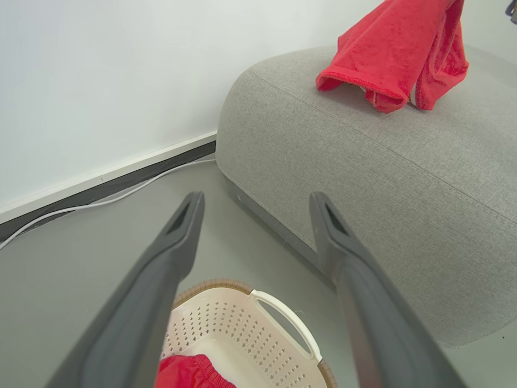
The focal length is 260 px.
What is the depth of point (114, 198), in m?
0.551
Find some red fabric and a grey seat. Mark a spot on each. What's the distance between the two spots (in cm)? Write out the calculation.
Red fabric: at (399, 52), depth ≈ 31.4 cm
Grey seat: at (445, 179), depth ≈ 29.5 cm
Gap in the image plane ≈ 16.2 cm
Depth gap = 31.4 - 29.5 = 1.9 cm
Straight-line distance = √(gap in the image plane² + depth gap²) = √(16.2² + 1.9²) = 16.3 cm
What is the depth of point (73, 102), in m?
0.411
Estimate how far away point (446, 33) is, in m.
0.321
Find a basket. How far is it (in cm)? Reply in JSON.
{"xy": [222, 327], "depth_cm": 38.2}
